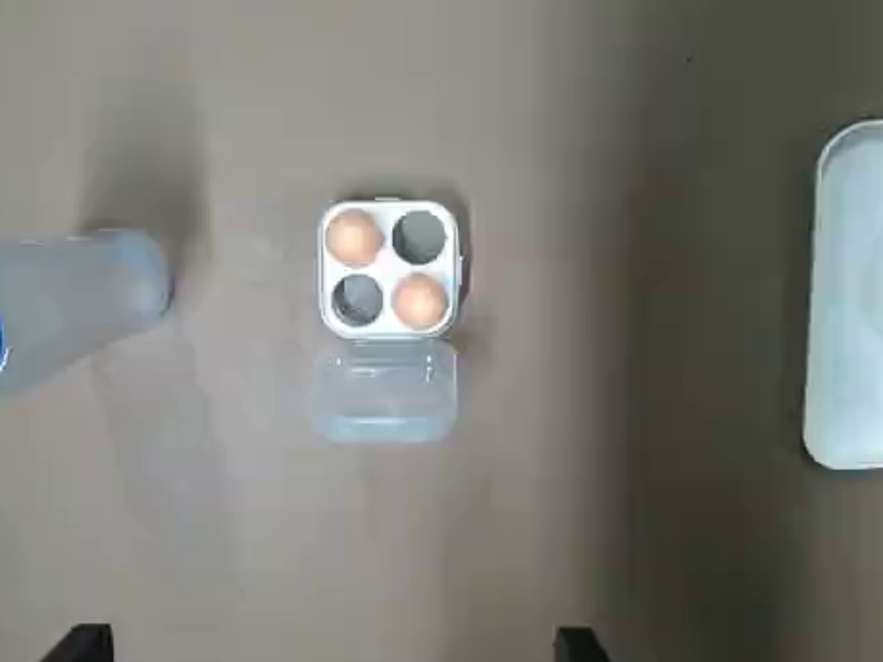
Question: To describe the small egg carton at (420, 231) compared to the brown egg at (420, 299) in real life, which word is accurate, smaller or bigger?
Answer: Bigger

Question: Which would need the larger protective sleeve, the brown egg at (420, 299) or the small egg carton at (420, 231)?
Answer: The small egg carton

